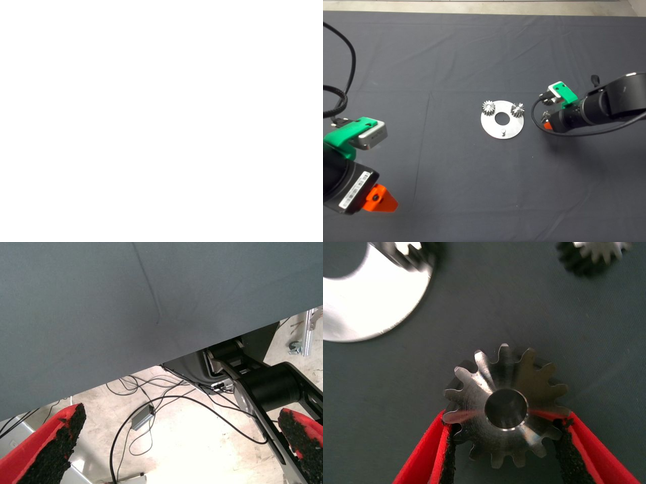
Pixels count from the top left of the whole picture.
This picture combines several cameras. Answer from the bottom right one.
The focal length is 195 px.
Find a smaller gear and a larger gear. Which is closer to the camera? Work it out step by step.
Smaller gear: at (595, 255), depth ≈ 12.3 cm
Larger gear: at (507, 405), depth ≈ 7.5 cm
Comparison: 7.5 < 12.3
Closer: larger gear
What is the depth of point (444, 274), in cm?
13.9
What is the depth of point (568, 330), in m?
0.148
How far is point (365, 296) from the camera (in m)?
0.133
